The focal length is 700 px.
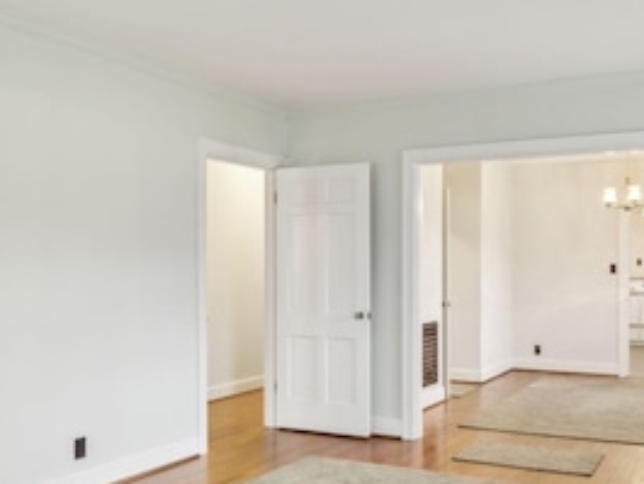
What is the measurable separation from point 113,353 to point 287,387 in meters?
1.68

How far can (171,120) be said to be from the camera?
487 cm

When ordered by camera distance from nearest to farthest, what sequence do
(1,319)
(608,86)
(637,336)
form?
(1,319)
(608,86)
(637,336)

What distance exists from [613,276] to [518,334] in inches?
53.7

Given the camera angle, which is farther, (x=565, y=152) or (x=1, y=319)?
(x=565, y=152)

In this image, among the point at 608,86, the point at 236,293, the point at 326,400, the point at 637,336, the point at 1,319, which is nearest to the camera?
the point at 1,319

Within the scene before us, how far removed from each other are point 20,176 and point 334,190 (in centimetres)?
227

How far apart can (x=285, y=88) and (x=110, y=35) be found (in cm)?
136

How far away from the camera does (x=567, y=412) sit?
5.94 m

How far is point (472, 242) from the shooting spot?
7.80m

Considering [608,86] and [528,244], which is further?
[528,244]

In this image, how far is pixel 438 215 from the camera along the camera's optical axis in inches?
262

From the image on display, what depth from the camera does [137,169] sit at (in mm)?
4641

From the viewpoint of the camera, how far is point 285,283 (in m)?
5.72

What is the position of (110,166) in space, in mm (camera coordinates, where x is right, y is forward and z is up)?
(-1231, 4467, 437)

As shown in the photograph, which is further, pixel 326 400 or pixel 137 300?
pixel 326 400

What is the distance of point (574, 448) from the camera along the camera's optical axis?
479 cm

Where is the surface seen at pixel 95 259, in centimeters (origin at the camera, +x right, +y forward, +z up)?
(-129, 436, -11)

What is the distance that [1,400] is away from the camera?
3831 mm

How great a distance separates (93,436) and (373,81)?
2.89m

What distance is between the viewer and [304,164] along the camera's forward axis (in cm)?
581

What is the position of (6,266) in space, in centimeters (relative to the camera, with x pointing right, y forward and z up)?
(-159, 389, -14)

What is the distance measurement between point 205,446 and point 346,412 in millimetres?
1074
